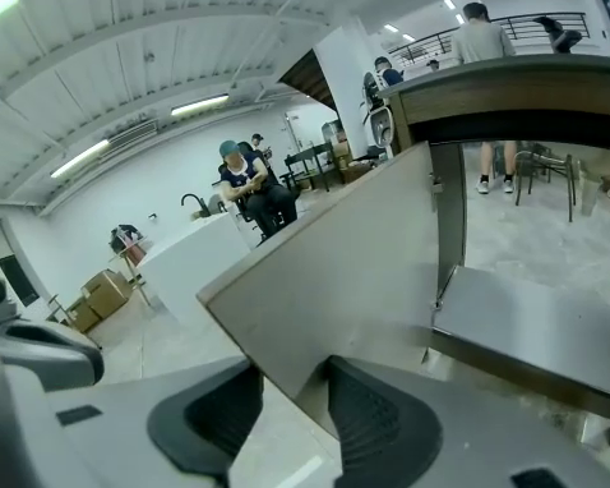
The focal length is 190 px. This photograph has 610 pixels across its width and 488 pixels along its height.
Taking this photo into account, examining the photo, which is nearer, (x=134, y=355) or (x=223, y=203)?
(x=134, y=355)

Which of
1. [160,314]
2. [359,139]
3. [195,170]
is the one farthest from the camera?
[195,170]

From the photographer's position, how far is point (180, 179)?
3.874m

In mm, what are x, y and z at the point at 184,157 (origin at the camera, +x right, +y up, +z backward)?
(-2727, 2036, -3855)

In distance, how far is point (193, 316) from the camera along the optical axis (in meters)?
1.212

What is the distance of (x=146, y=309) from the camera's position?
6.103 ft

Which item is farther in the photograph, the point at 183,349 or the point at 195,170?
the point at 195,170

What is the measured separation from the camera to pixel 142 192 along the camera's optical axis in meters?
3.440

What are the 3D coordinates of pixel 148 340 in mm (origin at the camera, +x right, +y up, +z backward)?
(-1340, -794, -1240)

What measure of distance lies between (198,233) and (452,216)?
1368mm

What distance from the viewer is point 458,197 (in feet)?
1.725

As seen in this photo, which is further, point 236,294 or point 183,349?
point 183,349

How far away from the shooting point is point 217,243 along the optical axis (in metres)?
1.307

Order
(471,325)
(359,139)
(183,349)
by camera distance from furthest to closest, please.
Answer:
(359,139)
(183,349)
(471,325)

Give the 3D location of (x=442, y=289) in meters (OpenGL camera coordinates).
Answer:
(0.411, -0.126, -0.499)

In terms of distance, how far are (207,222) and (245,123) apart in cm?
438.4

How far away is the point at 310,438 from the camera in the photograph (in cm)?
43.9

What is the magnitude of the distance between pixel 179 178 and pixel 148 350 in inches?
155.95

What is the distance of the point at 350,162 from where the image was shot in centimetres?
365.5

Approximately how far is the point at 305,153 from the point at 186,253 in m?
3.051

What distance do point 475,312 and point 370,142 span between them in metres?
3.732

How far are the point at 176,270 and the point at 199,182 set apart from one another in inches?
147.17

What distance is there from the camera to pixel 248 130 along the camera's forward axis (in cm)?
453.8
